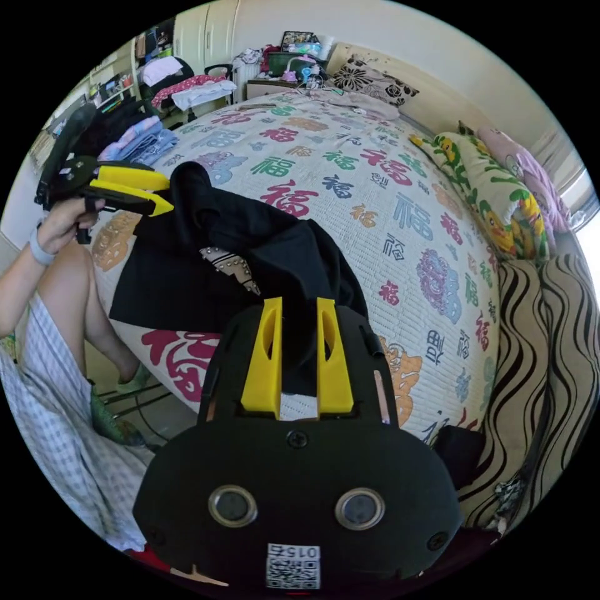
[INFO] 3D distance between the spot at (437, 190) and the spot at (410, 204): 31.4 cm.
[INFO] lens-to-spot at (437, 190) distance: 52.0 cm.
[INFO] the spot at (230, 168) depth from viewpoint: 37.2 cm.
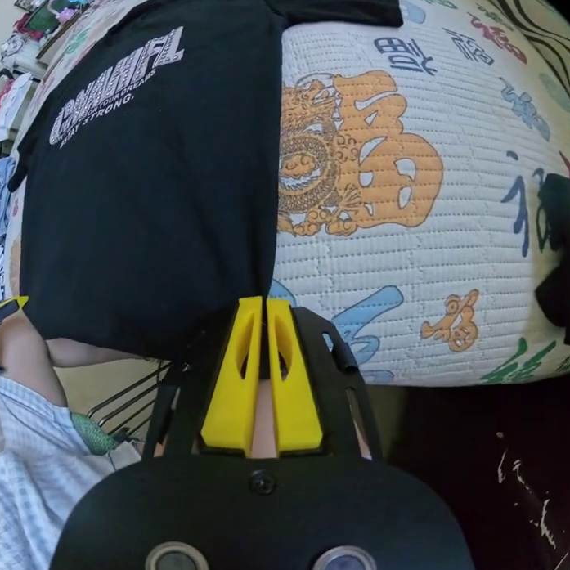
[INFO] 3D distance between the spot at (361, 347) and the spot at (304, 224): 11.5 cm.
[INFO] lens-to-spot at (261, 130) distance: 18.7 cm.
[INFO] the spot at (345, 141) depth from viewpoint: 17.8 cm.
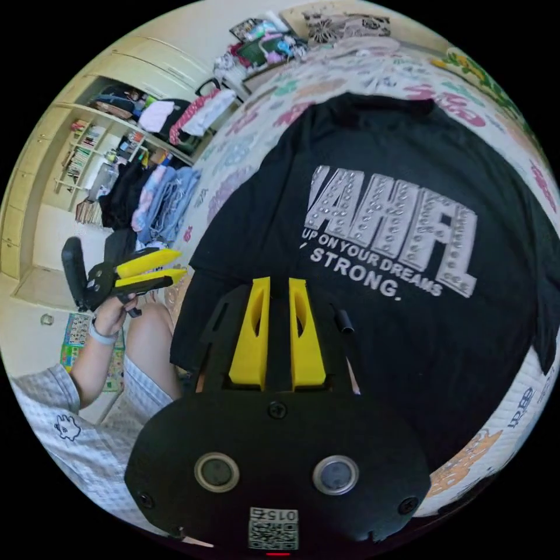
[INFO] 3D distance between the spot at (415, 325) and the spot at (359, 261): 9.9 cm.
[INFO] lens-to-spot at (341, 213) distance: 20.0 cm.
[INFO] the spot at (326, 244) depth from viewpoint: 20.6 cm.
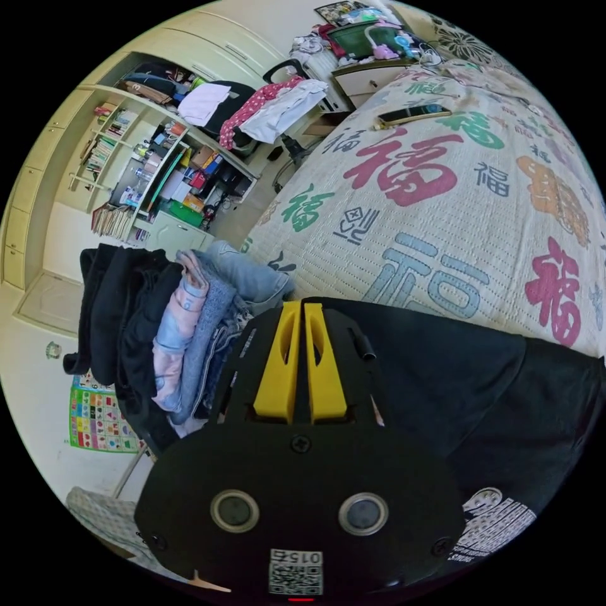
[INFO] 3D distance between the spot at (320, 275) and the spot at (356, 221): 10.8 cm.
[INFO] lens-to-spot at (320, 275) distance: 28.0 cm.
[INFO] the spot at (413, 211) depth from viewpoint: 21.1 cm.
